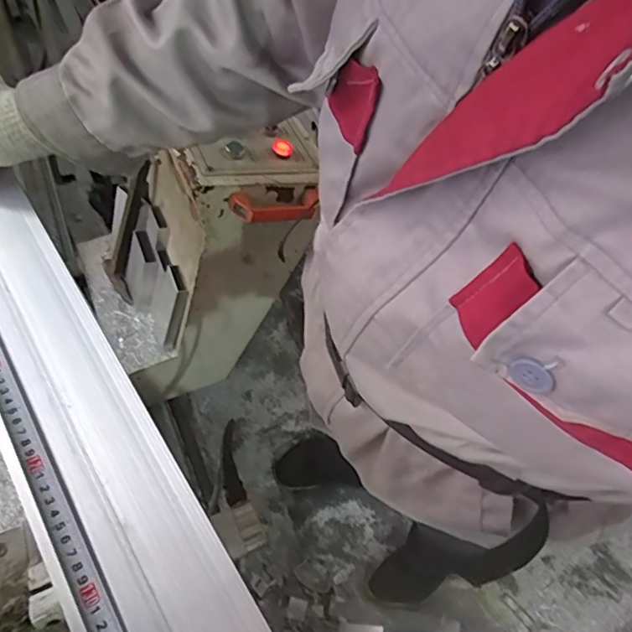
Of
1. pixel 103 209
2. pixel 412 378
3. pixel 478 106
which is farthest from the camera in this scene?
pixel 103 209

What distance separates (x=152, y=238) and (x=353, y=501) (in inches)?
29.81

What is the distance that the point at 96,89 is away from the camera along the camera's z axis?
47.9 cm

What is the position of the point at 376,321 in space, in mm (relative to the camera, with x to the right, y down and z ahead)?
(34, 3, 311)

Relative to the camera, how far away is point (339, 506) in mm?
1290

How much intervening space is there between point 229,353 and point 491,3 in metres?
0.933

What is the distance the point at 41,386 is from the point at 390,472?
282 millimetres

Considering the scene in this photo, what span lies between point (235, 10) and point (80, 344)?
286mm

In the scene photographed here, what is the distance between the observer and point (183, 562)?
355 mm

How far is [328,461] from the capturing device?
4.411 feet

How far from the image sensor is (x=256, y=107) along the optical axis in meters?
0.504

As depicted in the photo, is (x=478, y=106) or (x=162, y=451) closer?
(x=478, y=106)

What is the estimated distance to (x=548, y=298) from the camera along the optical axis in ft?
0.668

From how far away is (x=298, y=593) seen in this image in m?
1.165

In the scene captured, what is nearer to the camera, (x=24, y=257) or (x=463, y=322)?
(x=463, y=322)

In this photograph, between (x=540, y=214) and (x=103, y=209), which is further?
(x=103, y=209)

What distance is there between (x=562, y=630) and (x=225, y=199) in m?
1.090

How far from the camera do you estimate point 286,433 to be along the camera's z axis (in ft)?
4.508

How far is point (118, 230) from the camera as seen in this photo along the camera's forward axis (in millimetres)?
1053

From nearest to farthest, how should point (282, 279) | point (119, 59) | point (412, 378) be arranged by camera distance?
point (412, 378)
point (119, 59)
point (282, 279)

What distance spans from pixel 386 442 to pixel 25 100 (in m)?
0.432

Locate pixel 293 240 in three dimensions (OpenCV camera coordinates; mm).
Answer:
(-37, -125, 921)

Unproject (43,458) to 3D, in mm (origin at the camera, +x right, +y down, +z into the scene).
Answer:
(-192, 101, 389)
